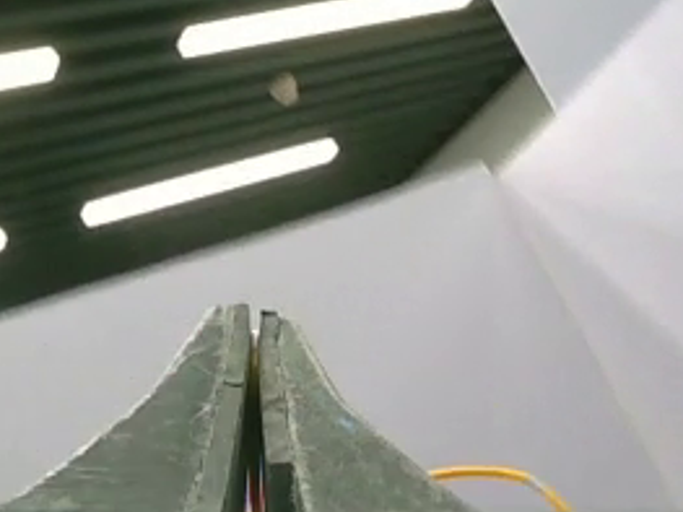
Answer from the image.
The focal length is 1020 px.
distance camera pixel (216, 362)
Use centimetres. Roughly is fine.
12
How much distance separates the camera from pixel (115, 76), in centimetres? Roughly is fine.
314
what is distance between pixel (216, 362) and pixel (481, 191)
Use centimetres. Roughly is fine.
99
